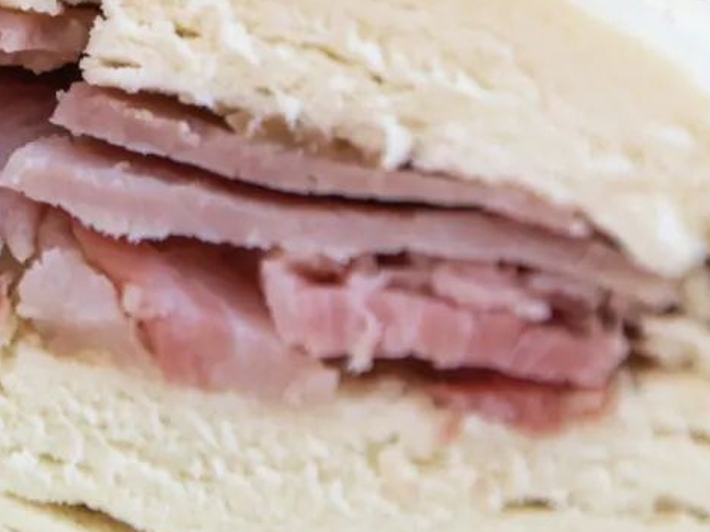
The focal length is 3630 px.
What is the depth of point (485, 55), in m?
0.27
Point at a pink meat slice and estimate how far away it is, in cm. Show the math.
Location: (310, 221)
Endpoints: (6, 173), (672, 289)
Size in pixels = √((672 − 6)² + (289 − 173)²) = 676 px
True size ≈ 5.1 cm
Distance from the camera = focal length × true size ÷ size in pixels = 3630 × 5.1 ÷ 676 = 27.4 cm
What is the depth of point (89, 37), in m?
0.28
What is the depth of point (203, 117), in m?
0.28
